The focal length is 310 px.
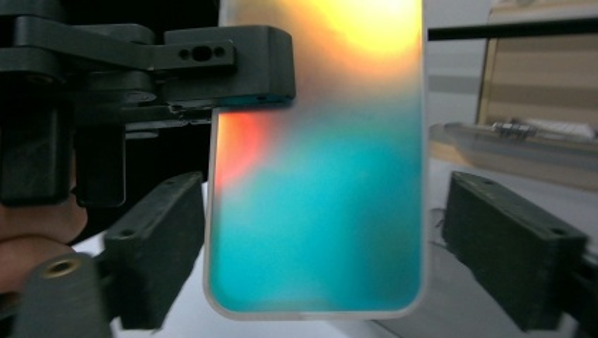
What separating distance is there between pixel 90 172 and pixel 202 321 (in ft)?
0.548

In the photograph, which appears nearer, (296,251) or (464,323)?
(296,251)

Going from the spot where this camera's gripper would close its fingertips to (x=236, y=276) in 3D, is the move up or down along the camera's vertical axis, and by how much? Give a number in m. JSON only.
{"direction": "down", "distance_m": 0.025}

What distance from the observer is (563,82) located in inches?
42.61

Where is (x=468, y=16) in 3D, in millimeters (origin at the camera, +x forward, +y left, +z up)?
(1140, -639, 572)

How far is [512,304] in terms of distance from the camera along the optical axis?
8.5cm

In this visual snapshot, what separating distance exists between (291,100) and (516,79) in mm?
1406

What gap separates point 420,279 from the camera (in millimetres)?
81

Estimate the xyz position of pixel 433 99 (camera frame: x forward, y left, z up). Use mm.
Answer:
(1377, -609, 313)

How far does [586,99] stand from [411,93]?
1.395m

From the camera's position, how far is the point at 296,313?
90 millimetres

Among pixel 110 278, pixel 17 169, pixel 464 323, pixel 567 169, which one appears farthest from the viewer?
pixel 567 169

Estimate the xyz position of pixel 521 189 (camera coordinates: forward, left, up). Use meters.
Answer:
(0.277, -0.203, -0.019)

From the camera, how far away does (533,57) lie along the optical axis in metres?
1.103

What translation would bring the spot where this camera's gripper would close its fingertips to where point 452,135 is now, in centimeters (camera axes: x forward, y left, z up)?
(18.0, -13.8, 3.8)

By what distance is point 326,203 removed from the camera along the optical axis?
8.2cm

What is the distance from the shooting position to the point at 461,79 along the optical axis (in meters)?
1.260

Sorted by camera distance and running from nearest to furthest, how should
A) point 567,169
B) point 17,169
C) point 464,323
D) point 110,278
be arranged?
point 110,278 < point 17,169 < point 464,323 < point 567,169

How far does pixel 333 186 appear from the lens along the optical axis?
0.272ft

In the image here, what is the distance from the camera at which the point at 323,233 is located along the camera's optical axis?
82 millimetres

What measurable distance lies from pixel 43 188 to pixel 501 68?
4.740 feet

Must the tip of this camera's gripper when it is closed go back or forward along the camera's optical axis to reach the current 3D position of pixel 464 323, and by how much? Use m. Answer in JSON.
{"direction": "forward", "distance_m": 0.074}

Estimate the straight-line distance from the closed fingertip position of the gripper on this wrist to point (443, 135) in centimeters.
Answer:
22.9

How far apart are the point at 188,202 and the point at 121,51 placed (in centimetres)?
4.3

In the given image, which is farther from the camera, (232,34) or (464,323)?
(464,323)

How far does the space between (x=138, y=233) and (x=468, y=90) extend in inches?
56.85

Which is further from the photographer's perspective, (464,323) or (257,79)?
(464,323)
